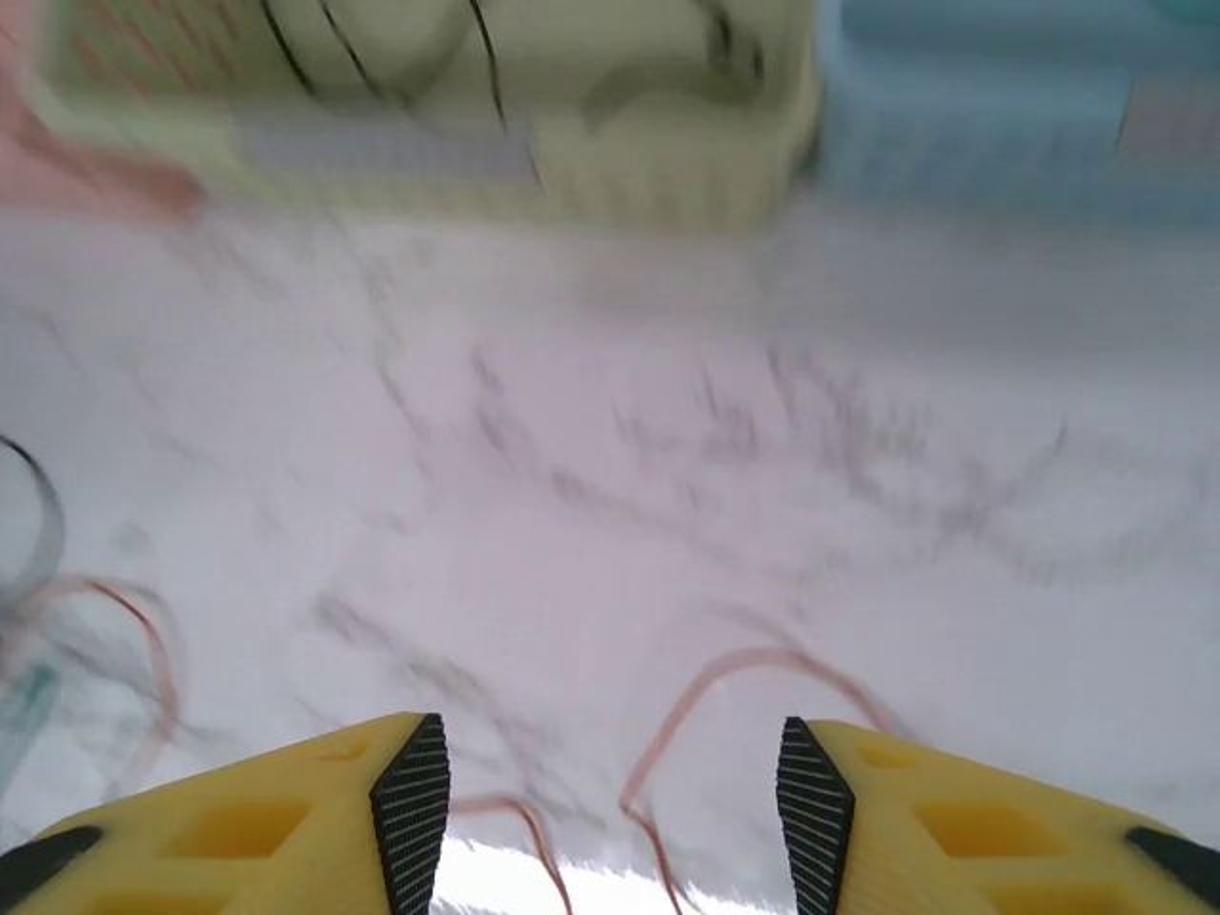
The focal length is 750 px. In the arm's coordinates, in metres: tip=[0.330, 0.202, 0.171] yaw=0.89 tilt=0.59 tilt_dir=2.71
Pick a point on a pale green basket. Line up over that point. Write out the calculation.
Pale green basket: pixel (197, 67)
Where the gripper would land: (693, 627)
Offset right in the picture ≈ -0.160 m
Offset up in the picture ≈ 0.187 m
Picture right, in the arm's axes = (cos(yaw), sin(yaw)) = (cos(0.89), sin(0.89)) = (0.629, 0.777)
Picture up, in the arm's axes = (-sin(yaw), cos(yaw)) = (-0.777, 0.629)
Move = offset right × picture right + offset up × picture up = -0.160 × (0.629, 0.777) + 0.187 × (-0.777, 0.629) = (-0.246, -0.007) m
New position = tip + move = (0.330, 0.202) + (-0.246, -0.007) = (0.084, 0.195) m
Length of the move = √((-0.246)² + (-0.007)²) = 0.246 m
Lined up already (within 0.02 m)? 0.246 ≥ 0.02, so no
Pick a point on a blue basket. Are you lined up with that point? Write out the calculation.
Blue basket: pixel (1074, 109)
Where the gripper would land: (693, 627)
Offset right in the picture ≈ 0.087 m
Offset up in the picture ≈ 0.115 m
Picture right, in the arm's axes = (cos(yaw), sin(yaw)) = (cos(0.89), sin(0.89)) = (0.629, 0.777)
Picture up, in the arm's axes = (-sin(yaw), cos(yaw)) = (-0.777, 0.629)
Move = offset right × picture right + offset up × picture up = 0.087 × (0.629, 0.777) + 0.115 × (-0.777, 0.629) = (-0.035, 0.140) m
New position = tip + move = (0.330, 0.202) + (-0.035, 0.140) = (0.295, 0.342) m
Length of the move = √((-0.035)² + 0.140²) = 0.144 m
Lined up (within 0.02 m)? 0.144 ≥ 0.02, so no
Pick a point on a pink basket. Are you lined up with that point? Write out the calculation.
Pink basket: pixel (44, 172)
Where the gripper would land: (693, 627)
Offset right in the picture ≈ -0.194 m
Offset up in the picture ≈ 0.141 m
Picture right, in the arm's axes = (cos(yaw), sin(yaw)) = (cos(0.89), sin(0.89)) = (0.629, 0.777)
Picture up, in the arm's axes = (-sin(yaw), cos(yaw)) = (-0.777, 0.629)
Move = offset right × picture right + offset up × picture up = -0.194 × (0.629, 0.777) + 0.141 × (-0.777, 0.629) = (-0.232, -0.062) m
New position = tip + move = (0.330, 0.202) + (-0.232, -0.062) = (0.098, 0.140) m
Length of the move = √((-0.232)² + (-0.062)²) = 0.240 m
Lined up (within 0.02 m)? 0.240 ≥ 0.02, so no
